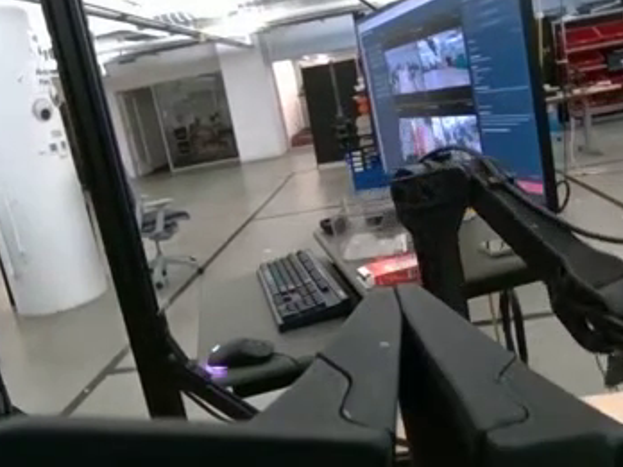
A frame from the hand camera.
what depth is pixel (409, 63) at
Around 1216 mm.

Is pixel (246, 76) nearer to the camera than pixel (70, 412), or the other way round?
Pixel (70, 412), I think.

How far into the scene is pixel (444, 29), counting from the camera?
Approximately 1045 mm.

